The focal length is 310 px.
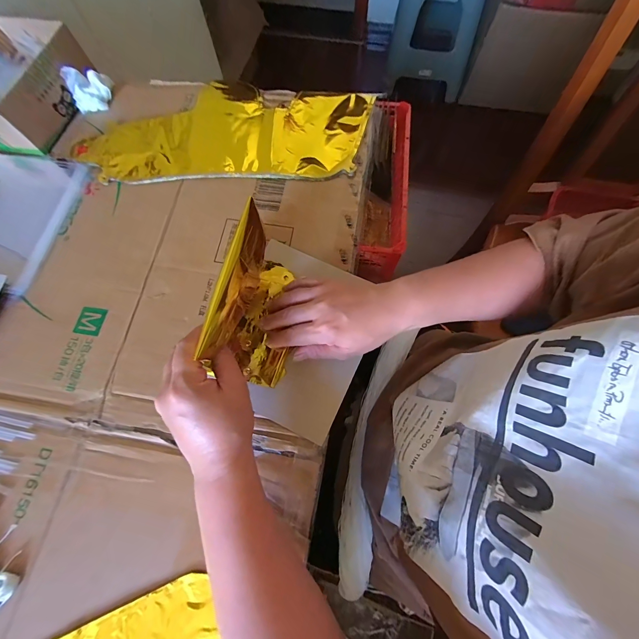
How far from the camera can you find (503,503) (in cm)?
18.7

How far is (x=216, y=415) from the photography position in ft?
0.766

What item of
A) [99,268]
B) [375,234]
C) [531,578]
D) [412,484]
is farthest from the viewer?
[375,234]

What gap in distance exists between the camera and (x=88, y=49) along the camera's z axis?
117.0 cm

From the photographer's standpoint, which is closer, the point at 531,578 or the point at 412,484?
the point at 531,578

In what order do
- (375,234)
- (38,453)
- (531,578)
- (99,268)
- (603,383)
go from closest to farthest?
(531,578), (603,383), (38,453), (99,268), (375,234)

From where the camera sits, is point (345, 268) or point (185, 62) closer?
point (345, 268)

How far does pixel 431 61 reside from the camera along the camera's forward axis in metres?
1.557

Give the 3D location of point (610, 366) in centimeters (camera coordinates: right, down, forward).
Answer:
(17.1, 2.8, 18.0)

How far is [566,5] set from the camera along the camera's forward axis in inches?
48.07

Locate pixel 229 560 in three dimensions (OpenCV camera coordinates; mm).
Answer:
(-61, 164, 208)

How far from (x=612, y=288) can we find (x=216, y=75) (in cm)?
159.3

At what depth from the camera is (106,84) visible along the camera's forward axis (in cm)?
47.9

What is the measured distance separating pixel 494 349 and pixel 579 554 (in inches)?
6.52

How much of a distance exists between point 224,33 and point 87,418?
1.678m

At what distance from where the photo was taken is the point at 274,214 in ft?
1.334

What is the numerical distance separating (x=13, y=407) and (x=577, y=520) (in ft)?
1.658

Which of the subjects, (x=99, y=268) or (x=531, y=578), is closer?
(x=531, y=578)

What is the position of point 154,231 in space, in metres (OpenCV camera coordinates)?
(-0.217, -0.116, 0.401)

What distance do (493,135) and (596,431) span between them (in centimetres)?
181.8

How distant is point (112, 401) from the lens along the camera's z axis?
332 millimetres

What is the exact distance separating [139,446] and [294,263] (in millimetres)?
262

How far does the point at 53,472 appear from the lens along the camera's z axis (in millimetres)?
313
